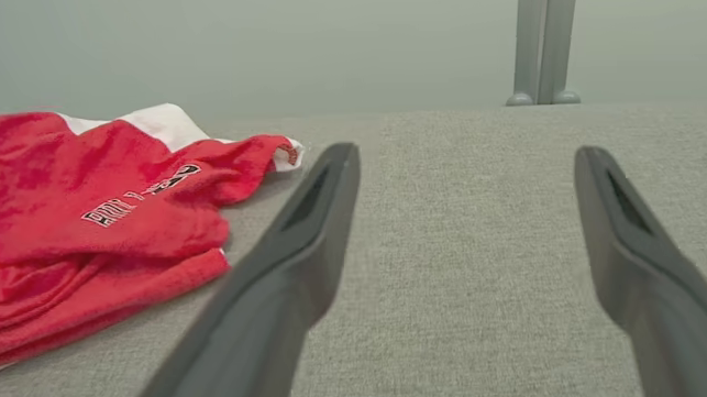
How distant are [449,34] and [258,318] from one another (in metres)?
0.66

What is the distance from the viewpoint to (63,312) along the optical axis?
26.8 centimetres

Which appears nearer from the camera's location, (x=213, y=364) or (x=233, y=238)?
(x=213, y=364)

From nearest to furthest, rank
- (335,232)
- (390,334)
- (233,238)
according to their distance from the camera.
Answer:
(335,232) < (390,334) < (233,238)

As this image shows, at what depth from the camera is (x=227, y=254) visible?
30.7cm

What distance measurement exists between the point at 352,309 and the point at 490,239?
8.3 centimetres

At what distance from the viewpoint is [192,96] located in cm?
75.4

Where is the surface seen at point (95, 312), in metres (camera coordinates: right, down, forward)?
(-0.113, 0.049, 0.265)

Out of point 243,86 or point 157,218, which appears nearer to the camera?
point 157,218

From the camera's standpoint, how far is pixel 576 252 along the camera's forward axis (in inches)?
10.63

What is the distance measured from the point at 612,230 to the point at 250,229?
0.26 meters

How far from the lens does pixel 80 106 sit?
773mm

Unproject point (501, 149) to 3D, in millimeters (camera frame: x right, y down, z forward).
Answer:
(103, -34, 366)

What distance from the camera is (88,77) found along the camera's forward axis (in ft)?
2.46

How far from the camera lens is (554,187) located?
0.32m

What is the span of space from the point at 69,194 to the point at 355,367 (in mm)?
228

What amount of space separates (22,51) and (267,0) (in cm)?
32.2

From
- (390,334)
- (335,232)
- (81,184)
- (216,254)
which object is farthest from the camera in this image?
(81,184)

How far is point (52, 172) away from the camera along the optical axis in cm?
36.5

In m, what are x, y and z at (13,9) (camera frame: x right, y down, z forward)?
(-0.415, -0.234, 0.702)

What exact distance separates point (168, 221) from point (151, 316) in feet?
0.15

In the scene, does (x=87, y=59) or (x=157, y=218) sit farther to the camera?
(x=87, y=59)

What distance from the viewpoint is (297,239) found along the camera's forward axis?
0.09m
